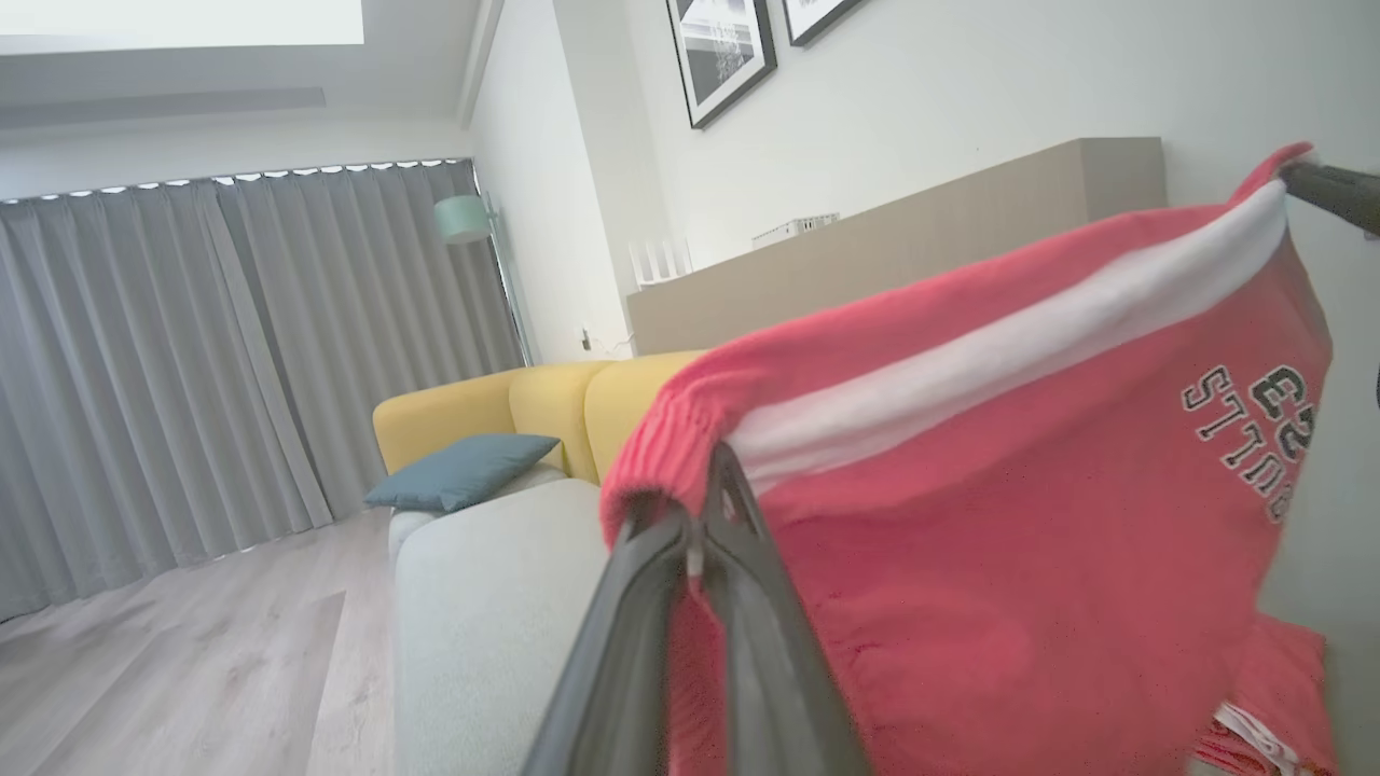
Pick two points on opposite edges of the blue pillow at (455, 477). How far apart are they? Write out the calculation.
Real size ≈ 51.1 cm
Endpoints: (395, 507), (542, 436)
Size in the image = √((542 - 395)² + (507 - 436)²) = 163 px
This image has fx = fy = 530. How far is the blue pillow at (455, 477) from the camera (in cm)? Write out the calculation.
Distance from the camera = focal length × real size / size in the image = 530 × 51.1 / 163 = 166.2 cm
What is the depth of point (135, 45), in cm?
202.6
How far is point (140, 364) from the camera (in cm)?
273.6
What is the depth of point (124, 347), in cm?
269.8
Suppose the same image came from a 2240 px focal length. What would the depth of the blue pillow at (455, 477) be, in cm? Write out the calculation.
Distance from the camera = focal length × real size / size in the image = 2240 × 51.1 / 163 = 702.2 cm
